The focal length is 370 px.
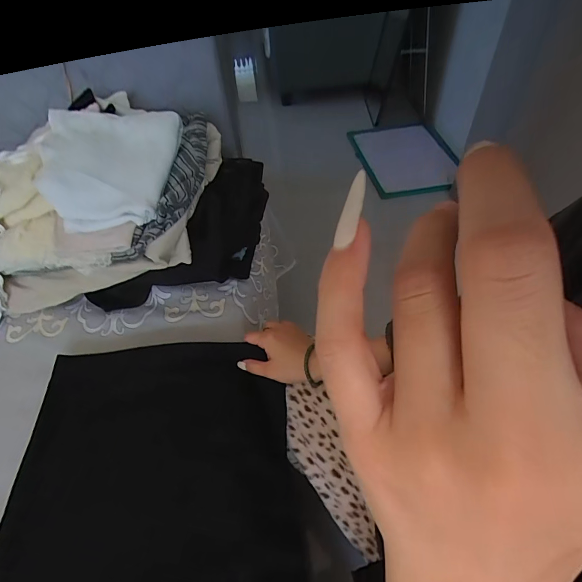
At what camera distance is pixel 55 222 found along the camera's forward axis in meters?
0.556

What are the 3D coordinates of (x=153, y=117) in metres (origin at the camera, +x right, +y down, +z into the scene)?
(-0.218, -0.275, 0.587)

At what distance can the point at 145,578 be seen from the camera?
1.326ft

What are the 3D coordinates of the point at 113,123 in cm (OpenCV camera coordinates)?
(-28.1, -26.5, 58.7)

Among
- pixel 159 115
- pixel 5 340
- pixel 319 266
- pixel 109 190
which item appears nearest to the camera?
pixel 109 190

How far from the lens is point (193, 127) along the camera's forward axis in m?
0.593

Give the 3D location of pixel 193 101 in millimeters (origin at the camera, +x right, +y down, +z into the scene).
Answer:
(-217, -422, 825)

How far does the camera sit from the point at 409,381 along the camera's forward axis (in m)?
0.098

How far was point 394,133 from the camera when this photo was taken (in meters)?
2.246

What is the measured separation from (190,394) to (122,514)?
0.547 ft

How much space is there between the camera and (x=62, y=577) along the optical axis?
1.347ft

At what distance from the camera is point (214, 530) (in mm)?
438

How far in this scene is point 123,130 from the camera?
1.915ft

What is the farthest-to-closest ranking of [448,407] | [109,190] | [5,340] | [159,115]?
[5,340]
[159,115]
[109,190]
[448,407]

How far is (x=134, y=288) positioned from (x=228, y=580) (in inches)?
17.21

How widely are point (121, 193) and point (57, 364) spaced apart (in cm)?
28.1

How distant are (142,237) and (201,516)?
14.40 inches

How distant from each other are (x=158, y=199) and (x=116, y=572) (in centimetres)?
45.9

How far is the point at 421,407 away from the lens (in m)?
0.095

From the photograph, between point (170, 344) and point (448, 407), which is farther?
point (170, 344)

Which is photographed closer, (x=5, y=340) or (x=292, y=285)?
(x=5, y=340)

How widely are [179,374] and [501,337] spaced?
21.50 inches

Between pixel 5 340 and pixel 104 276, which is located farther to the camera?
pixel 5 340
